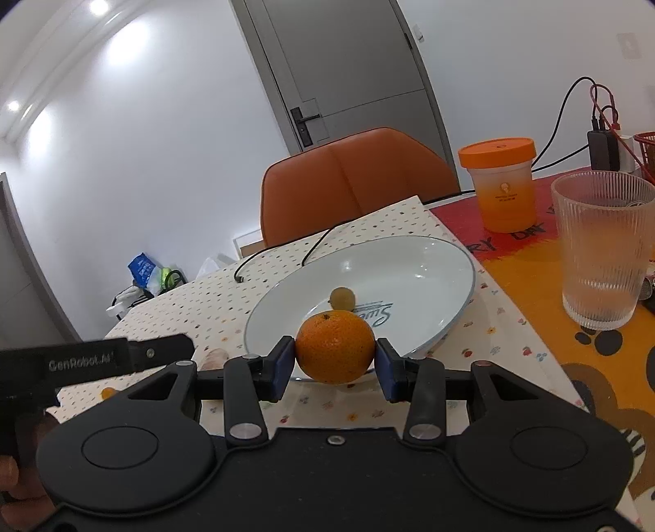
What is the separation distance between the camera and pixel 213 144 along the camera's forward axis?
1.622 metres

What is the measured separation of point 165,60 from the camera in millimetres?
1361

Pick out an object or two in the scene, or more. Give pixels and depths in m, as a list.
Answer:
- red-and-orange mat (528, 270): 0.264 m

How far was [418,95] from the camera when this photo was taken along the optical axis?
151.0cm

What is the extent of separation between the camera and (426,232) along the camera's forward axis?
1.379 feet

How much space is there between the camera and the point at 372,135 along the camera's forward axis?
0.732 meters

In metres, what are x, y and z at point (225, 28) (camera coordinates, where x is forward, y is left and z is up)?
(1.314, 0.665, 1.449)

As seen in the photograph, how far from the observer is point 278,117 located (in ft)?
5.123

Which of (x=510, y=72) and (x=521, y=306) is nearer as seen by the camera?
(x=521, y=306)

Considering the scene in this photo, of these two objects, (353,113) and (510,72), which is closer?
(510,72)

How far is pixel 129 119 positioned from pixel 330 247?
195.1cm

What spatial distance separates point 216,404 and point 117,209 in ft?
7.164

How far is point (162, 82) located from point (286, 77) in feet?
2.707

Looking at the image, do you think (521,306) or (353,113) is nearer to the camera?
(521,306)

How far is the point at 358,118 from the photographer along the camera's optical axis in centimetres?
157.3

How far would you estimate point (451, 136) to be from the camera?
152.7cm

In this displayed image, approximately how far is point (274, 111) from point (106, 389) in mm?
1646

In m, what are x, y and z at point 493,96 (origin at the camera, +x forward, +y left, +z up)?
(0.923, -0.606, 0.670)
